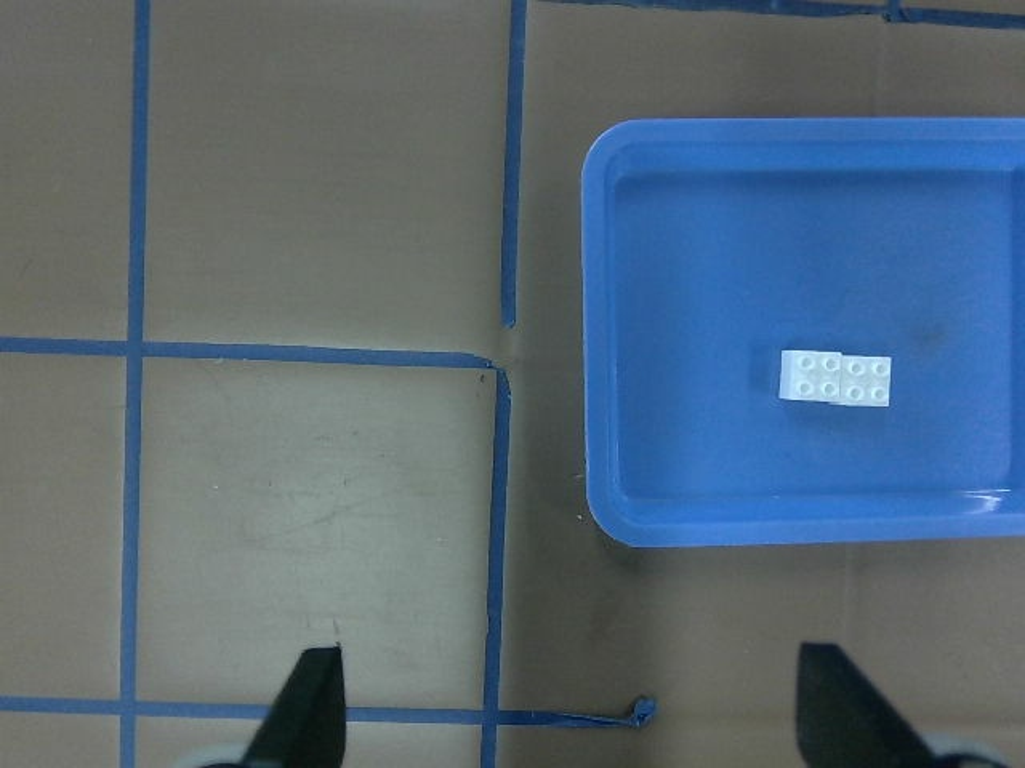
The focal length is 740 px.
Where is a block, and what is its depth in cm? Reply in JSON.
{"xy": [809, 375], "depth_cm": 47.6}
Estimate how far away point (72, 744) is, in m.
0.492
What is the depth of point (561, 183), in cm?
48.7
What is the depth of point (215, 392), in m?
0.486
